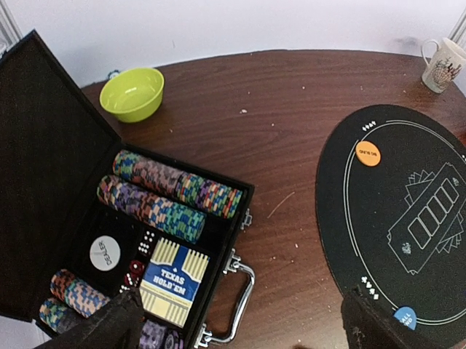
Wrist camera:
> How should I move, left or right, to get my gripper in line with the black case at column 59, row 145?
left
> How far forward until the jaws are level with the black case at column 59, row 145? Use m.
0.178
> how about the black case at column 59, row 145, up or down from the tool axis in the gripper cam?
up
